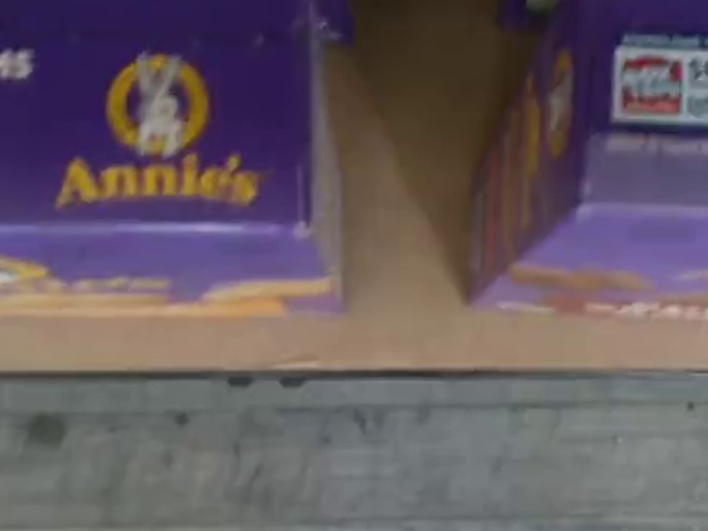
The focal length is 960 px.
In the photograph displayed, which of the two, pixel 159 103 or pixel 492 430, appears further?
pixel 492 430

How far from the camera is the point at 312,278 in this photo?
22.1 cm

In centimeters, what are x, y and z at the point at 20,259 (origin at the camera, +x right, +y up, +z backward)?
(-6.0, 0.1, -17.9)

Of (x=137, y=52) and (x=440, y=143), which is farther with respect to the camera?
(x=440, y=143)

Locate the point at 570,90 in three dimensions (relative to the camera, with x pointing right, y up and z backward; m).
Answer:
(0.039, 0.031, -0.170)

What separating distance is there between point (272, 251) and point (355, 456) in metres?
0.26

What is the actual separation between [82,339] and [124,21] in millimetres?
216

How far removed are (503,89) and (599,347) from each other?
10.4 cm

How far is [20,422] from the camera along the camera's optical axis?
16.59 inches

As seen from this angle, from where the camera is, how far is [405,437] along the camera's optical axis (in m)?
0.42

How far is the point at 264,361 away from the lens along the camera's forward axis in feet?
1.17

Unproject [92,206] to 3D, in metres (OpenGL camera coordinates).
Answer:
(-0.042, 0.009, -0.158)

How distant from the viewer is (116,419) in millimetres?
421

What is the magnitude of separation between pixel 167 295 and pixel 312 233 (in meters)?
0.09

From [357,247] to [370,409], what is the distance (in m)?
0.09

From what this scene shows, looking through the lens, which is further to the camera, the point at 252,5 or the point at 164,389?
the point at 164,389

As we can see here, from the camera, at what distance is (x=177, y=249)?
174 millimetres

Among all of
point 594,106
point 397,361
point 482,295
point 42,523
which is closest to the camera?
point 594,106

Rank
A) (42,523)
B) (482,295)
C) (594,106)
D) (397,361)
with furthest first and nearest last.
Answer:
(42,523), (397,361), (482,295), (594,106)

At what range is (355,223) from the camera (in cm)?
36.1

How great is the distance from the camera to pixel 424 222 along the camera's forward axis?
0.36 m

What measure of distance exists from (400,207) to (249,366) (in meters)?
0.08

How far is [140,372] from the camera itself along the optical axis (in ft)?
1.19
